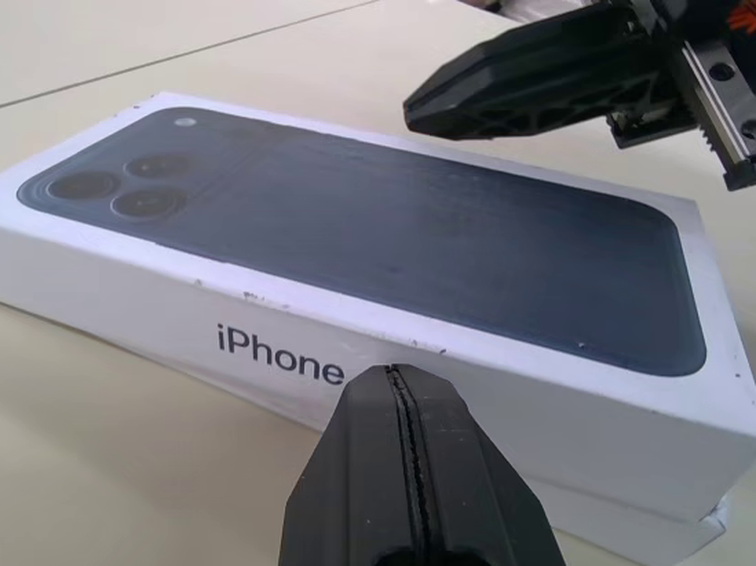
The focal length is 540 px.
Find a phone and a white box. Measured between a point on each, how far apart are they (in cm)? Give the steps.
Phone: at (557, 267), depth ≈ 12.3 cm
White box: at (658, 446), depth ≈ 9.5 cm
Difference in the image plane ≈ 3.6 cm
Depth difference = 12.3 - 9.5 = 2.8 cm
Straight-line distance = √(difference in the image plane² + depth difference²) = √(3.6² + 2.8²) = 4.6 cm
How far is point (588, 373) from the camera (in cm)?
9.6
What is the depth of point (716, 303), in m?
0.119
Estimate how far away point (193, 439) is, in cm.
13.0
